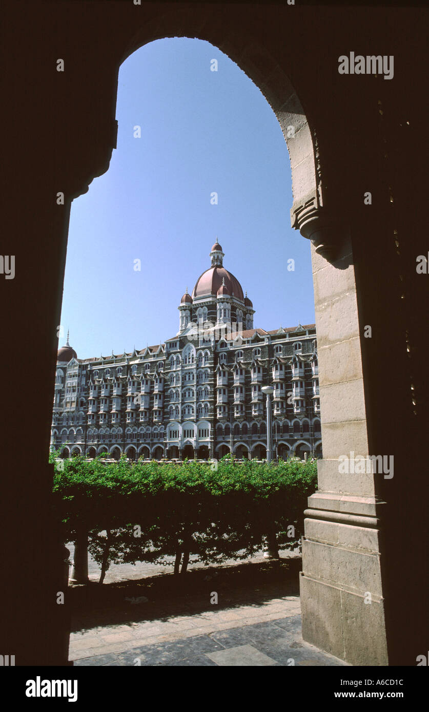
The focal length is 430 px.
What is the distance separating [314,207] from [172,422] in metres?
61.0

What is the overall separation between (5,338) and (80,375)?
250 ft

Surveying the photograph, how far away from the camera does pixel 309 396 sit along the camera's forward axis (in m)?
53.4

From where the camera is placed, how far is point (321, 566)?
368 centimetres

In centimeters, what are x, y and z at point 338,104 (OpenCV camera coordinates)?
(126, -255, 438)

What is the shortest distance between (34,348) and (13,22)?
2.20 metres

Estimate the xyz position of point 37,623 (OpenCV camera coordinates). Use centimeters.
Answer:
(-94, 143, 231)

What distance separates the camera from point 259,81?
459 centimetres

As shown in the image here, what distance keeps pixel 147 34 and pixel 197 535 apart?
6.38 m

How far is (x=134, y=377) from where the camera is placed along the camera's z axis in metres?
69.1

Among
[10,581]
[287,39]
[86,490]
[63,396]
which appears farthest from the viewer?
[63,396]

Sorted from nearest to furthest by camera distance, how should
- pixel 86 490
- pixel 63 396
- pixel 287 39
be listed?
pixel 287 39, pixel 86 490, pixel 63 396

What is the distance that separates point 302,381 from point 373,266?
51.1 m

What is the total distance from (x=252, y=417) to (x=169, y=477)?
169ft

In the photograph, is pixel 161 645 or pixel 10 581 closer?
pixel 10 581

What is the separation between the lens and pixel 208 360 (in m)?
61.5

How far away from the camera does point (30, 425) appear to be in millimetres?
2479

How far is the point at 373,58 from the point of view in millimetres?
4461

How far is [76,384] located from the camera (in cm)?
7488

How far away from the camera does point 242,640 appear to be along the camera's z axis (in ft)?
11.7

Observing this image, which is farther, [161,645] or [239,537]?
[239,537]

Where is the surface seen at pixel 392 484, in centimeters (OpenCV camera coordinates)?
(145, 104, 352)

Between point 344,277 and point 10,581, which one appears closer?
point 10,581
